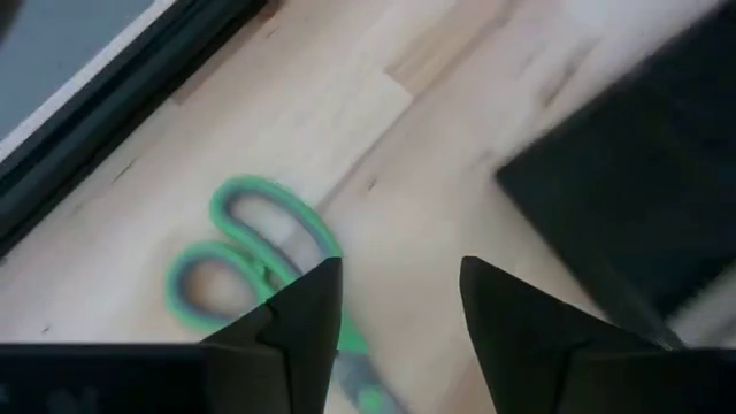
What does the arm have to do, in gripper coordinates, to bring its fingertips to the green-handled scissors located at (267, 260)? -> left: 5.8cm, down: 2.5cm, forward: 5.7cm
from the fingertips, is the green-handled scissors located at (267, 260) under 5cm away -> no
